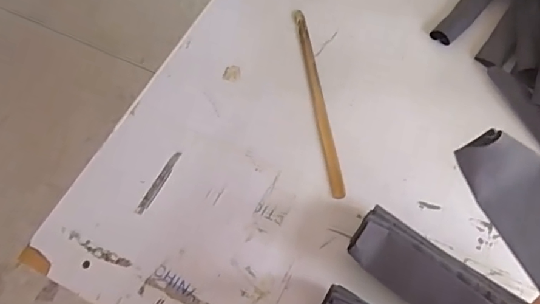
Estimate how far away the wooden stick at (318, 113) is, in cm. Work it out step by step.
Edges: (297, 9), (340, 199)
Physical size ≈ 24.4 cm
Size in the image = sqrt((340 - 297)^2 + (199 - 9)^2) = 195 px
Focal length ≈ 470 px
Depth = focal length * physical size / size in the image = 470 * 24.4 / 195 = 58.8 cm
